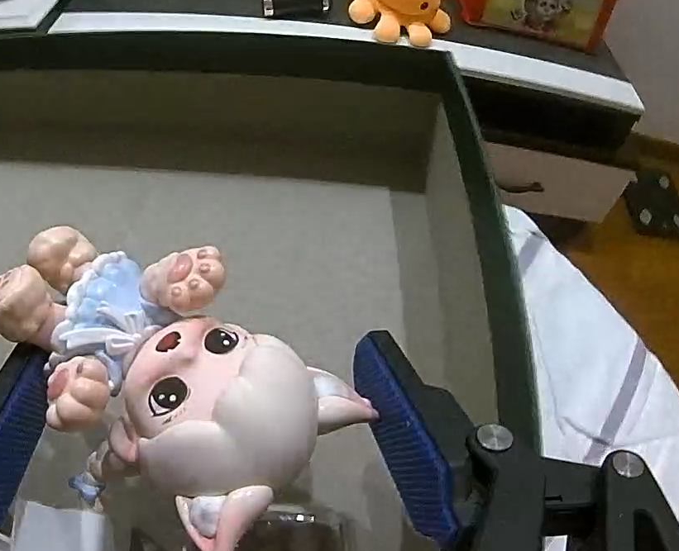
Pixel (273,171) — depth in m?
0.207
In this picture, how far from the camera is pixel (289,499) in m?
0.141
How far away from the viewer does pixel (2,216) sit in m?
0.174
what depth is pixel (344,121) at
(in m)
0.199
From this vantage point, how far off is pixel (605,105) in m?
0.847
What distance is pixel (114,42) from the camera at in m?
0.169
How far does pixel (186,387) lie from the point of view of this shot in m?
0.087
